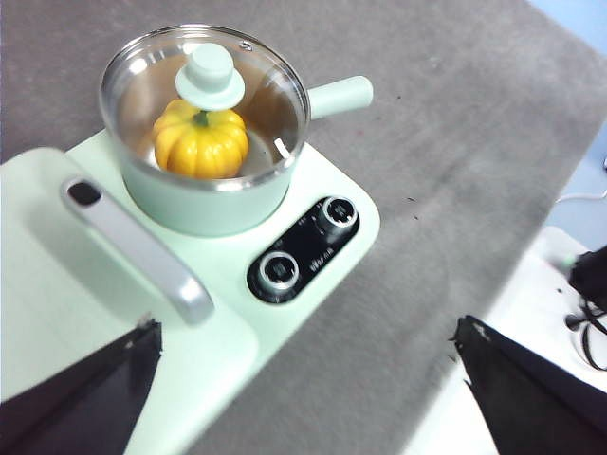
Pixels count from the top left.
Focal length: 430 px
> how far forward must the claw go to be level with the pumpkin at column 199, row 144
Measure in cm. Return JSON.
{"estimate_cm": 25.1}
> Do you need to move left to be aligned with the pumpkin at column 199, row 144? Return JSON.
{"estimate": true}
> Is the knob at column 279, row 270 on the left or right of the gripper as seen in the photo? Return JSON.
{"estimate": "left"}
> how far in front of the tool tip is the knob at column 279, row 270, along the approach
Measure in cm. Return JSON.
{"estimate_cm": 21.9}
